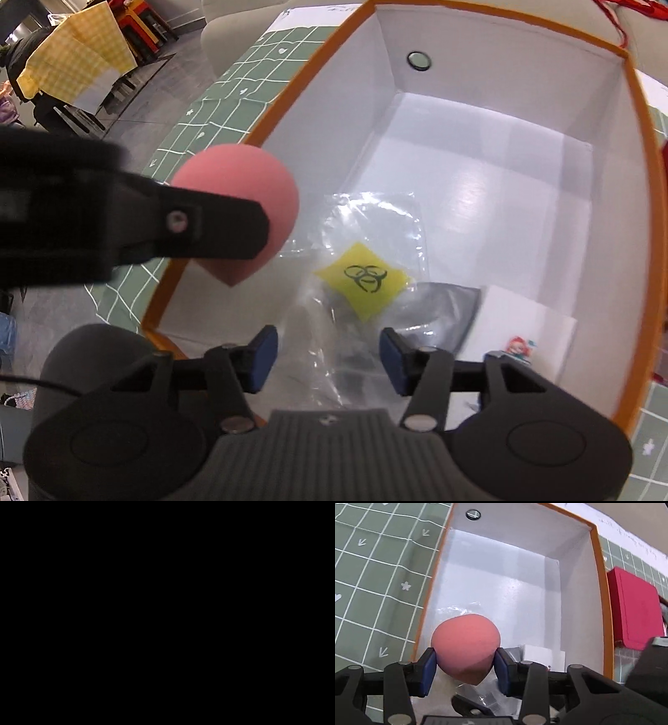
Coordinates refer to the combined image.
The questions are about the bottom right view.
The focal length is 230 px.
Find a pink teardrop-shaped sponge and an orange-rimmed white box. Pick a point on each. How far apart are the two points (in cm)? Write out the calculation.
Pink teardrop-shaped sponge: pixel (465, 651), depth ≈ 14.1 cm
Orange-rimmed white box: pixel (600, 590), depth ≈ 26.8 cm
Offset across the image ≈ 18.3 cm
Depth offset = 26.8 - 14.1 = 12.7 cm
Straight-line distance = √(offset across the image² + depth offset²) = √(18.3² + 12.7²) = 22.3 cm
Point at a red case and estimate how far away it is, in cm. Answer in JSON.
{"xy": [635, 615], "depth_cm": 24.8}
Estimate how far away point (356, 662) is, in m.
0.258
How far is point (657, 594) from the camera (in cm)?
28.2
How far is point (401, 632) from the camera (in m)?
0.288
